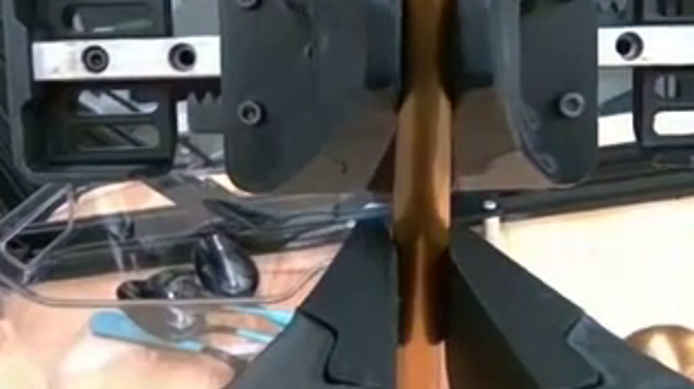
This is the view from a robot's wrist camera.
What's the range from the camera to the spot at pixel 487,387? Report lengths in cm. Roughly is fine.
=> 8
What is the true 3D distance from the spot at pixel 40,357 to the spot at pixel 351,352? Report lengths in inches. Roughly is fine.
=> 17
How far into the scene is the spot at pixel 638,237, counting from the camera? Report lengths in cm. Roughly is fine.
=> 51
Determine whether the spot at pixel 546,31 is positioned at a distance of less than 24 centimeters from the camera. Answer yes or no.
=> Yes.
